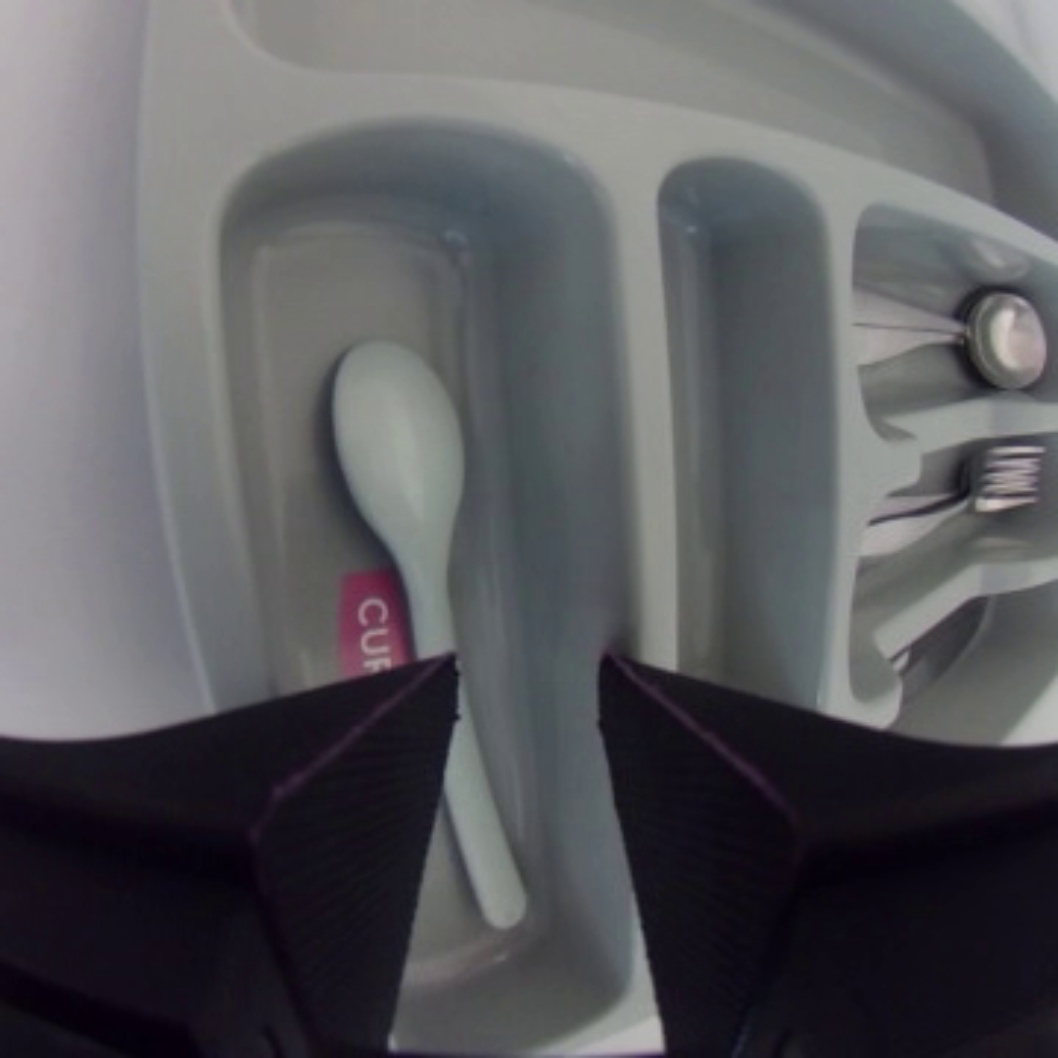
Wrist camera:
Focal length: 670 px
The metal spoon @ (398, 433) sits 11.7 centimeters from the camera.
